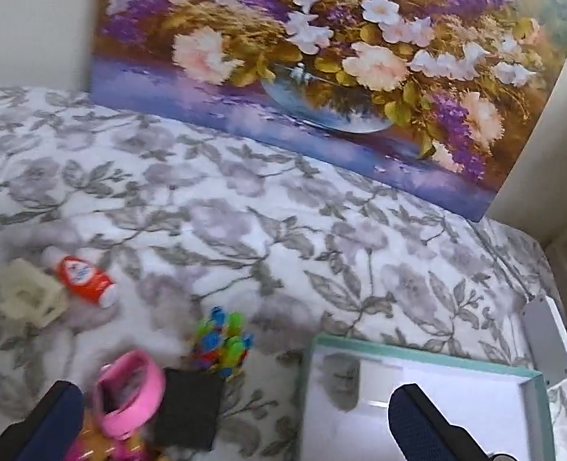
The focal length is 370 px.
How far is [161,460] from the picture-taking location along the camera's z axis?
0.589 ft

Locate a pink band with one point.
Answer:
(131, 394)

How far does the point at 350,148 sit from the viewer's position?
0.463 m

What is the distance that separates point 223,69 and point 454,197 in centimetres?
35.3

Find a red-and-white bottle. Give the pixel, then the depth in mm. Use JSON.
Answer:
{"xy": [81, 277], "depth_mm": 250}

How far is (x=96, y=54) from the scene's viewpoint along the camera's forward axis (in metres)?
0.396

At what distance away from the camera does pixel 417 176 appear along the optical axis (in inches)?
18.74

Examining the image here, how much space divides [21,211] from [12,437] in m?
0.308

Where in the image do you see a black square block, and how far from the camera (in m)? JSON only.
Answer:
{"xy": [189, 416], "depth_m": 0.202}

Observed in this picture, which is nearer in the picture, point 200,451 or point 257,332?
point 200,451

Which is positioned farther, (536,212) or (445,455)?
(536,212)

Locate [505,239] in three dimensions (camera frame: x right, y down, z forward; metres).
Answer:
(0.360, 0.004, 0.515)

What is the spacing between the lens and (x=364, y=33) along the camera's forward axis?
0.376m

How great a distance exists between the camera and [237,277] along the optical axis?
0.308 metres

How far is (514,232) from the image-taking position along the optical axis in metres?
0.542

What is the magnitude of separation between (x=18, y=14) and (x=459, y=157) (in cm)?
67.3

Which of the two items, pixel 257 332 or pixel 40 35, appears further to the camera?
pixel 40 35

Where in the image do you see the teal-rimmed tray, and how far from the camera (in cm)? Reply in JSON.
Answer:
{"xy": [538, 394], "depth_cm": 30.6}

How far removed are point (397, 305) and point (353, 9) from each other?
32.6cm

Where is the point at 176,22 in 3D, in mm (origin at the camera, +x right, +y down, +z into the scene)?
(-118, -254, 377)

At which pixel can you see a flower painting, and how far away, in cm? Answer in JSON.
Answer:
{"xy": [323, 29], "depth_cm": 37.8}

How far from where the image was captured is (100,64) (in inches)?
15.97
